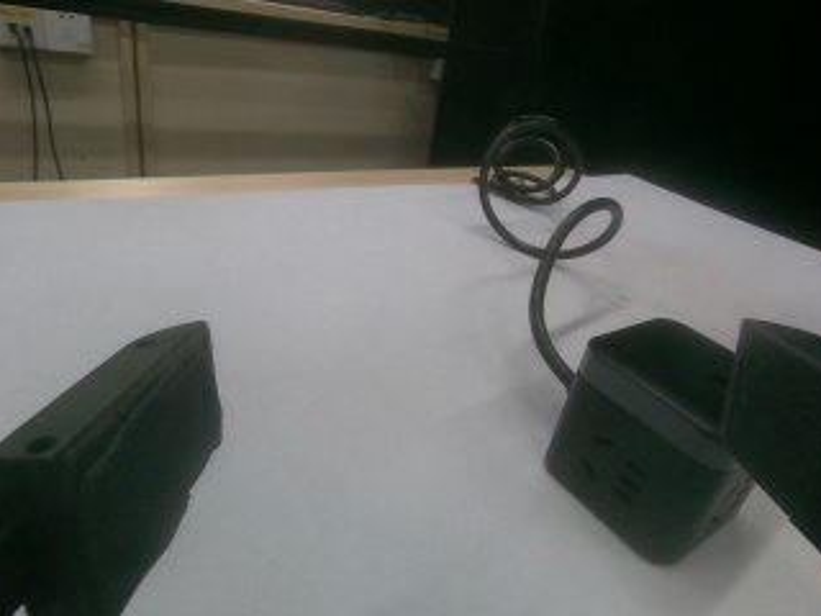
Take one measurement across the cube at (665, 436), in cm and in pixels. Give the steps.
Real span ≈ 7.4 cm
Edge pixels: (582, 361), (740, 503)
Apparent span = sqrt((740 - 582)^2 + (503 - 361)^2) = 212 px
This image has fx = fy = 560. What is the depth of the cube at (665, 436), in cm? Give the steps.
Depth = focal length * real span / apparent span = 560 * 7.4 / 212 = 19.5 cm
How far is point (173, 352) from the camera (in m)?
0.075
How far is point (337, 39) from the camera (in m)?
1.403
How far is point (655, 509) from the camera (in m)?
0.181
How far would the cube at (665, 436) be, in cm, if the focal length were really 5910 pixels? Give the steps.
Depth = focal length * real span / apparent span = 5910 * 7.4 / 212 = 206.3 cm
